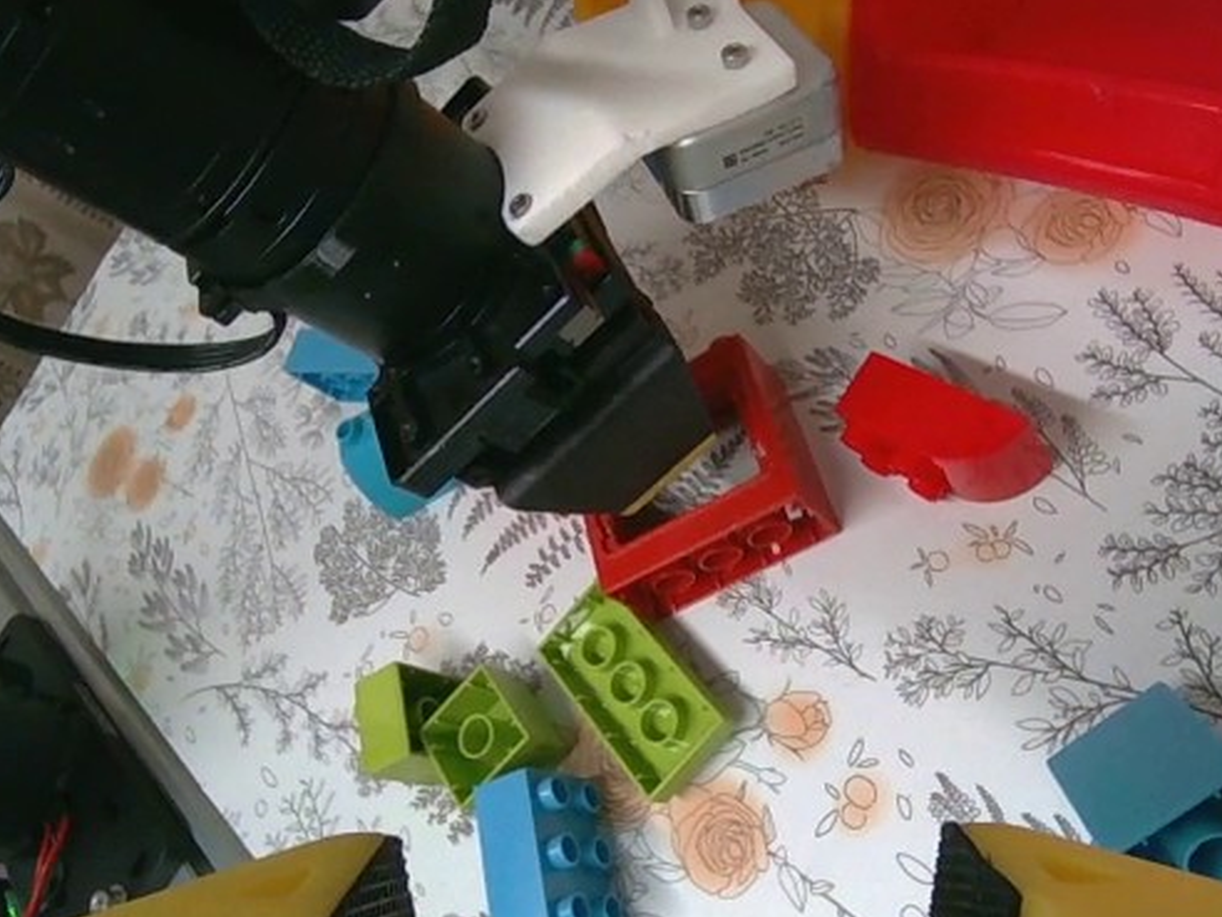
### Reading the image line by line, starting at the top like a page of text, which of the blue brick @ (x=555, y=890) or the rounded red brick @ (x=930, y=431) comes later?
The blue brick

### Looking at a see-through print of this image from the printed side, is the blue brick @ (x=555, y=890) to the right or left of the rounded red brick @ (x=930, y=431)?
Left

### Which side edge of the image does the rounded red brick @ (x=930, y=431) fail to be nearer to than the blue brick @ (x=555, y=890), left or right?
Left

